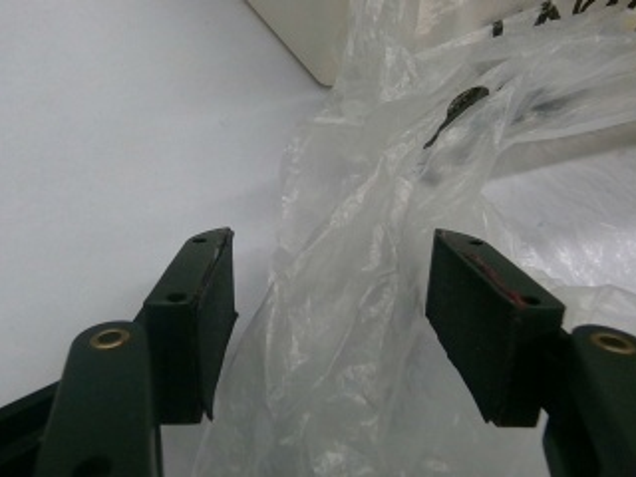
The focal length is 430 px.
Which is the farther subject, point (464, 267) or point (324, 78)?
point (324, 78)

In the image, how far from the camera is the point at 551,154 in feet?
0.539

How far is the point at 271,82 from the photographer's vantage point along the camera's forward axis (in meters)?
0.176

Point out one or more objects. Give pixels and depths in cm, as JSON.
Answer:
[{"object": "tray", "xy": [307, 34], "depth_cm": 16.2}]

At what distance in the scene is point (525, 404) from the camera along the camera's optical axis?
71 millimetres

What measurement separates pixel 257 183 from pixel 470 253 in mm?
80

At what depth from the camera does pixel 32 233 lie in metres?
0.124

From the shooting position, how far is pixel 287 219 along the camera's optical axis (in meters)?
0.120

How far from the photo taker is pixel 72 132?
0.150 m

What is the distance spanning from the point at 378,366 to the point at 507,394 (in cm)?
2.9

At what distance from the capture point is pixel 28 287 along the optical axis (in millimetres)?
114

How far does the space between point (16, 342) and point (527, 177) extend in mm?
166

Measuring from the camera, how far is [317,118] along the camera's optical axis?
16.0 cm

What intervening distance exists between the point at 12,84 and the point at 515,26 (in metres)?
0.179

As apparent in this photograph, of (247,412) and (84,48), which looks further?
(84,48)

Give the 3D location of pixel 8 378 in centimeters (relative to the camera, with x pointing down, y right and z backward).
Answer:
(3.5, -7.6, -10.0)

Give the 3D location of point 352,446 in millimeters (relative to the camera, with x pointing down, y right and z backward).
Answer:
(41, 7, -85)

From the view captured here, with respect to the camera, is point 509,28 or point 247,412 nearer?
point 247,412
